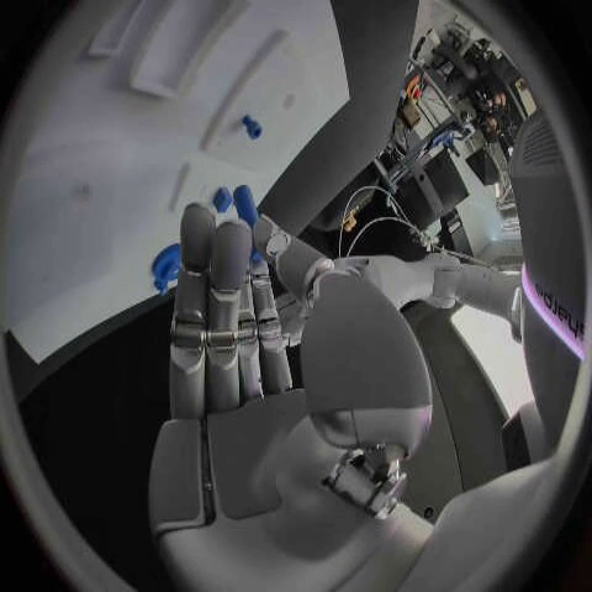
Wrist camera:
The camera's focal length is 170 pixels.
I need the actual distance from pixel [275, 211] to pixel [329, 193], not the on-screen one. Use inches. Answer in JSON.
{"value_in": 10.7}
I need the actual distance from pixel [428, 204] to pixel [287, 206], not the on-screen one. Use inches. Answer in JSON.
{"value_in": 42.7}
I need the actual distance from pixel [417, 223] to pixel [274, 207], not the on-screen one. Use inches. Answer in JSON.
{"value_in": 46.9}
What's the camera depth reading for pixel [428, 204] in inches? Answer in JSON.
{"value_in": 32.7}
Estimate the depth separation of pixel [339, 179] relative to pixel [275, 211]. Use inches. Answer in JSON.
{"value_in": 4.4}
